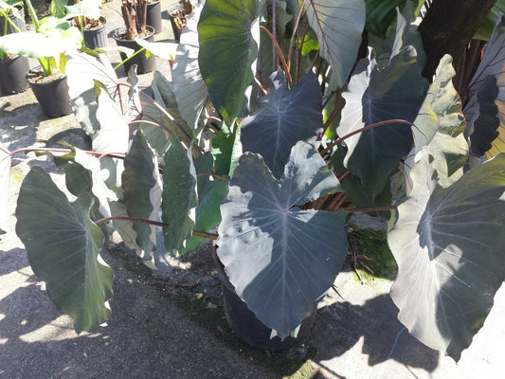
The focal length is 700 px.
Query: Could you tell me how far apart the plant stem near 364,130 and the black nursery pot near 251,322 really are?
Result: roughly 0.58 meters
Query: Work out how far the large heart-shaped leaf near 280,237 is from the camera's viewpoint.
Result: roughly 1.36 meters
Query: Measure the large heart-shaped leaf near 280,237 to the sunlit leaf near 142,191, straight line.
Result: roughly 0.34 meters
